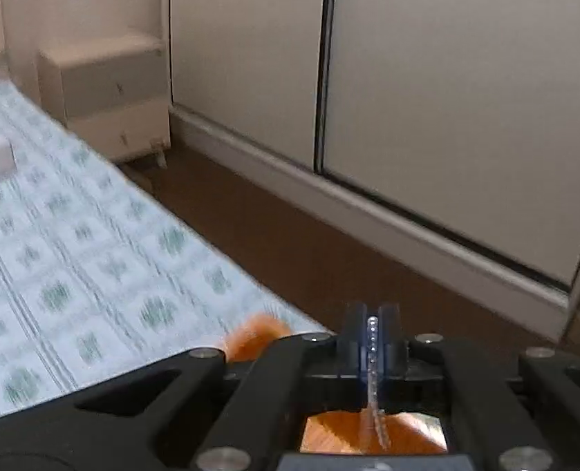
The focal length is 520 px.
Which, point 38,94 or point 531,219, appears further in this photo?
point 38,94

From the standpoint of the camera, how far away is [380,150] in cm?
144.4

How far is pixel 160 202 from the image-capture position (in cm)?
175.7

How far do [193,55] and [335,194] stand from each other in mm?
837

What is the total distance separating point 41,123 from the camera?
38.65 inches

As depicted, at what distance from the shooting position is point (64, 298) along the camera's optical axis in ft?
1.829

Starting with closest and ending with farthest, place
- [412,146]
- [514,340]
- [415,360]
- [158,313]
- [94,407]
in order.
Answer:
[94,407], [415,360], [158,313], [514,340], [412,146]

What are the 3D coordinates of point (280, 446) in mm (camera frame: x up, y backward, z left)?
(-30, -70, 2)

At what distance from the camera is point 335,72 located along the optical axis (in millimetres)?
1449

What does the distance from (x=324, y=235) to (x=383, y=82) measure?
20.28 inches

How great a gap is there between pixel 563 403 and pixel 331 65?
147.6 cm

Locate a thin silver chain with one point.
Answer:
(372, 386)

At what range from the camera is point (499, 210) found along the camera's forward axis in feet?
4.062

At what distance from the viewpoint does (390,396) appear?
0.325ft

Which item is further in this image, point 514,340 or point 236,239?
point 236,239

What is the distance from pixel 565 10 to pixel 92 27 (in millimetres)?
1674

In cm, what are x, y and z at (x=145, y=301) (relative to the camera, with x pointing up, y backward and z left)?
(-7.5, -56.5, 16.4)

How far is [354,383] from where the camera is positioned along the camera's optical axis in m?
0.098
